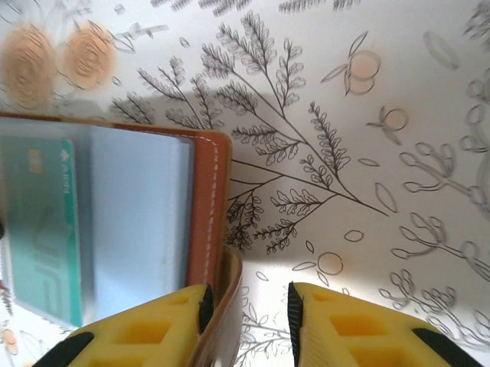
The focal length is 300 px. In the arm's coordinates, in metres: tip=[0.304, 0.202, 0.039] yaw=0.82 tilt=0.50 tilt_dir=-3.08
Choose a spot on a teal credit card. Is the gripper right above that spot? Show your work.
Teal credit card: at (38, 164)
Where the gripper would land: (274, 267)
Gap right in the picture ≈ -0.103 m
Gap up in the picture ≈ 0.042 m
Picture right, in the arm's axes = (cos(yaw), sin(yaw)) = (cos(0.82), sin(0.82)) = (0.682, 0.731)
Picture up, in the arm's axes = (-sin(yaw), cos(yaw)) = (-0.731, 0.682)
Move = gap right * picture right + gap up * picture up = -0.103 * (0.682, 0.731) + 0.042 * (-0.731, 0.682) = (-0.101, -0.047) m
Goal = tip + move = (0.304, 0.202) + (-0.101, -0.047) = (0.203, 0.155) m
Length of the move = sqrt((-0.101)^2 + (-0.047)^2) = 0.111 m
Lined up (within 0.02 m)? 0.111 >= 0.02, so no
